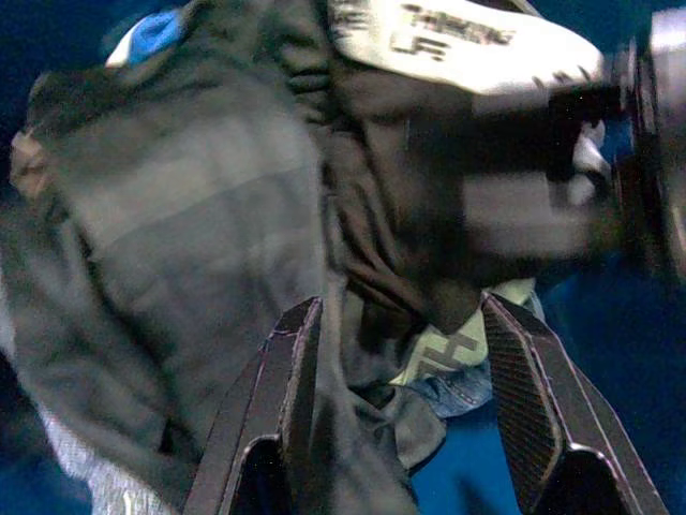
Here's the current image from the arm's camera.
How far does the camera sit from pixel (233, 430)? -> 7.0 cm or so.
How far does the camera sit from pixel (206, 370)? -> 14.8 cm or so.
How far does the camera sit from pixel (242, 474)? -> 6.6 cm or so.
How far does the camera sit from pixel (361, 332)? -> 21.5 cm or so.
How far does the camera sit from pixel (210, 326)? -> 15.7 cm or so.
How far does the camera sit from pixel (656, 63)? -> 10.4 cm or so.
What is the distance between the camera and pixel (203, 263)? -> The depth is 15.7 cm.
How far apart, point to point, are pixel (656, 63) and pixel (233, 430)? -> roughly 12.4 cm
